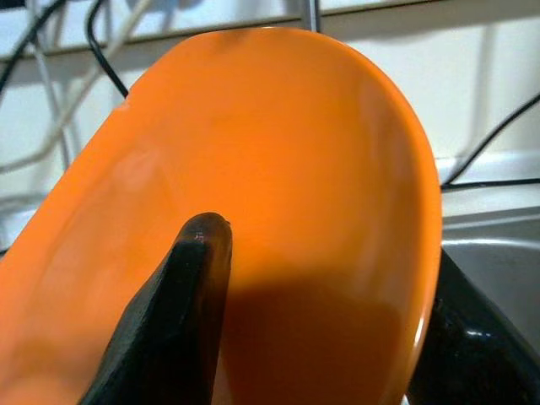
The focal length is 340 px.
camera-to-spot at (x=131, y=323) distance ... 63 mm
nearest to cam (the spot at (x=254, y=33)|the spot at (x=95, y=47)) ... the spot at (x=254, y=33)
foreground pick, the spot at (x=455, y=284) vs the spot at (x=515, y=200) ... the spot at (x=455, y=284)
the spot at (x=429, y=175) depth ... 65 mm
